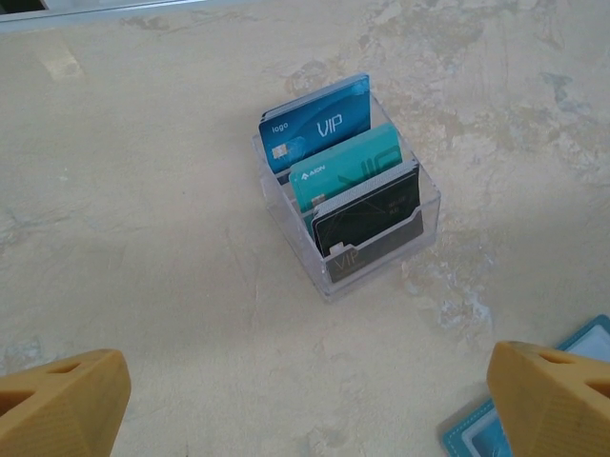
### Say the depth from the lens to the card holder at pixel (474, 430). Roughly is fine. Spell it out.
Twenty-four centimetres.

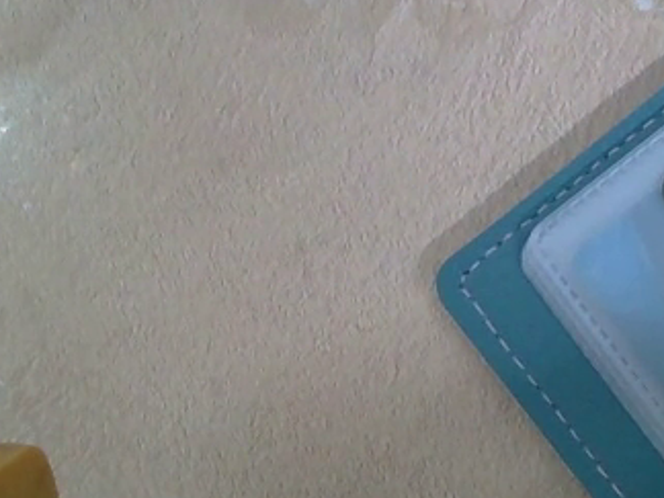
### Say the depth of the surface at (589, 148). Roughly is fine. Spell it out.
Eleven centimetres.

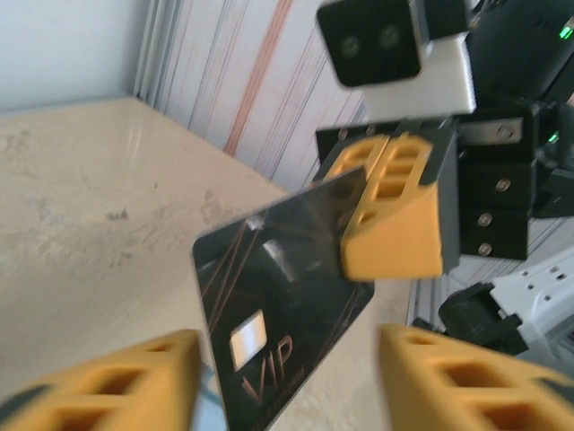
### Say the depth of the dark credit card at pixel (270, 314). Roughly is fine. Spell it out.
Nine centimetres.

